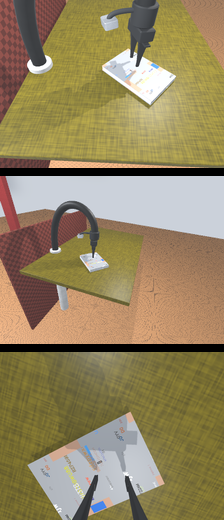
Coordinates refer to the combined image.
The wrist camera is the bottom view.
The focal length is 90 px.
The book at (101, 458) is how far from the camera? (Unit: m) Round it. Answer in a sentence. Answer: The distance from the camera to the book at (101, 458) is 0.18 metres.
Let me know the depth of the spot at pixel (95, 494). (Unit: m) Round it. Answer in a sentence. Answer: The camera sees the spot at pixel (95, 494) at a depth of 0.19 metres.
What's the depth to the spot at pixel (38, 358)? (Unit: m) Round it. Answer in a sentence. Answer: The camera is separated from the spot at pixel (38, 358) by 0.18 metres.
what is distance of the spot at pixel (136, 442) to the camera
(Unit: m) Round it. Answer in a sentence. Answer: The distance between the lens and the spot at pixel (136, 442) is 0.17 metres.
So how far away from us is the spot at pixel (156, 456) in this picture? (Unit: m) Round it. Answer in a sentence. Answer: The estimated depth of the spot at pixel (156, 456) from the camera is 0.20 metres.
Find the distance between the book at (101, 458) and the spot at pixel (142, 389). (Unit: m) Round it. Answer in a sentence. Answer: The book at (101, 458) and the spot at pixel (142, 389) sit about 0.16 metres from each other.
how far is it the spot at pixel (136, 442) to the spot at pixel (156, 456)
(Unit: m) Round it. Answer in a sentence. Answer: The spot at pixel (156, 456) lies at a distance from the spot at pixel (136, 442) of about 0.06 metres.
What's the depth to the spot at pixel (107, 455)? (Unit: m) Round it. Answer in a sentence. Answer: The camera is separated from the spot at pixel (107, 455) by 0.18 metres.
